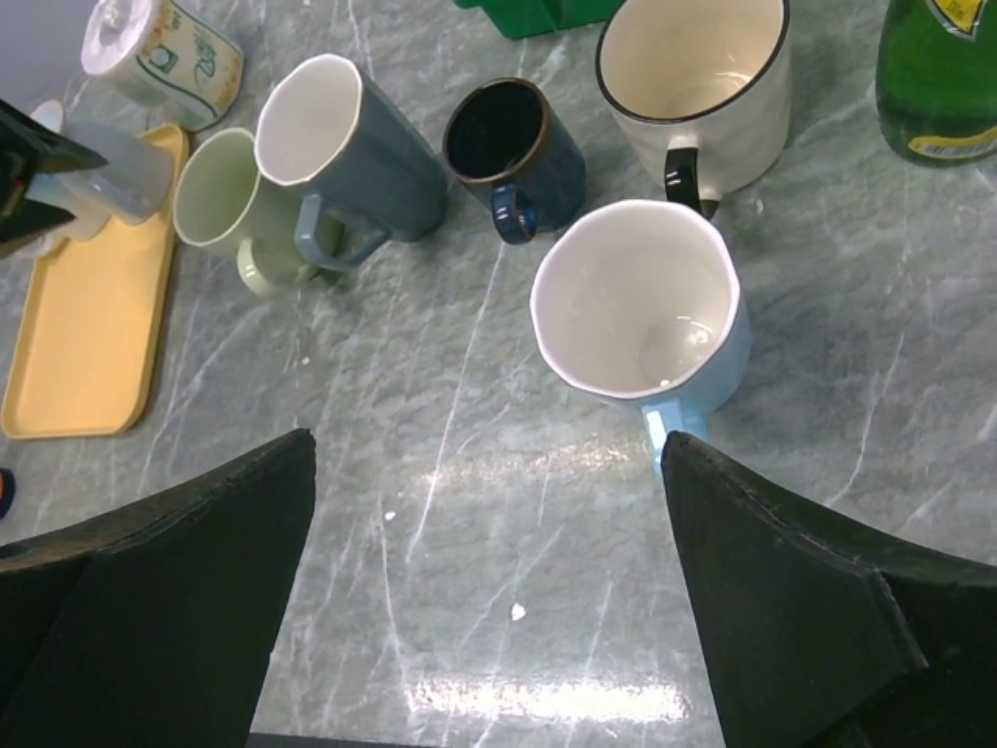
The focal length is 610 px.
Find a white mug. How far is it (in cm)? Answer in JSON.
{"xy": [639, 310], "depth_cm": 32.3}
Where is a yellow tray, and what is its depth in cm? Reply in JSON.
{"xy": [84, 354], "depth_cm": 59.4}
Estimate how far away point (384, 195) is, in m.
0.375
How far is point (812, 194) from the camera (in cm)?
32.6
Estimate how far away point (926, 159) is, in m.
0.297
